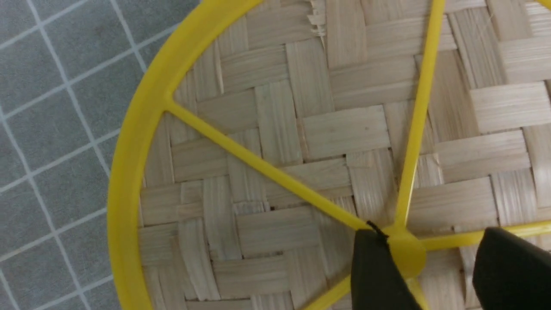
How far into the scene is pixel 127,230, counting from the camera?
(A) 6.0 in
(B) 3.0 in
(A)
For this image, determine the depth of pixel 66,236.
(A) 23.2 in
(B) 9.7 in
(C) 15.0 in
(B)
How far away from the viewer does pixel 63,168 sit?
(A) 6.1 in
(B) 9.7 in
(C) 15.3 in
(B)
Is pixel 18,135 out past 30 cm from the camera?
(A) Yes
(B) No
(B)
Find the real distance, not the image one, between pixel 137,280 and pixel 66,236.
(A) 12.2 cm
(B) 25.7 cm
(A)
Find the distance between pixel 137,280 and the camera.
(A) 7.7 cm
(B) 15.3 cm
(B)
